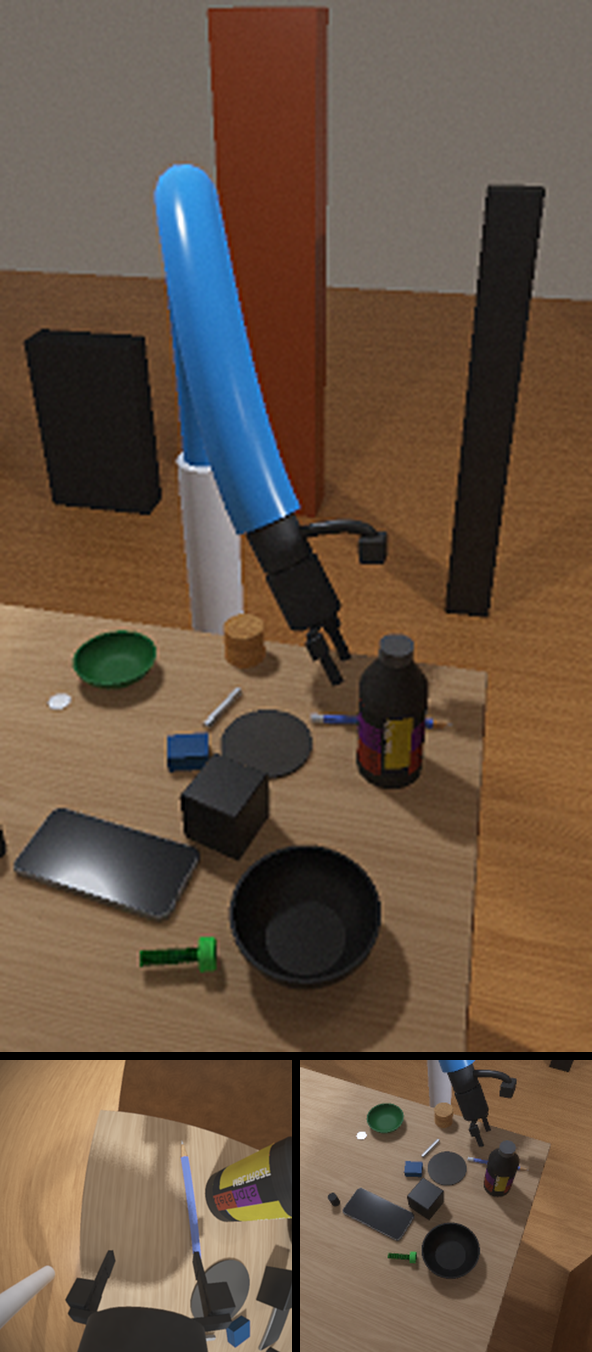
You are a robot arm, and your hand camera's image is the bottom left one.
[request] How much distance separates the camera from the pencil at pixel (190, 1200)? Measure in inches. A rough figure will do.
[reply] 6 in.
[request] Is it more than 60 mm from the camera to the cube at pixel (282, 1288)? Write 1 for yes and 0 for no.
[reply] 1
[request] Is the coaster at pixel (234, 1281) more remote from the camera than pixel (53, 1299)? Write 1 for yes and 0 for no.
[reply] 0
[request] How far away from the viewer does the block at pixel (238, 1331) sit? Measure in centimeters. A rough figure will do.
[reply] 13 cm.
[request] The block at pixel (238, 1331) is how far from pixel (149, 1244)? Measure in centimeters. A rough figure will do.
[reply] 17 cm.
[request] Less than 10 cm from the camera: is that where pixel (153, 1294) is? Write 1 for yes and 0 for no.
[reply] 0
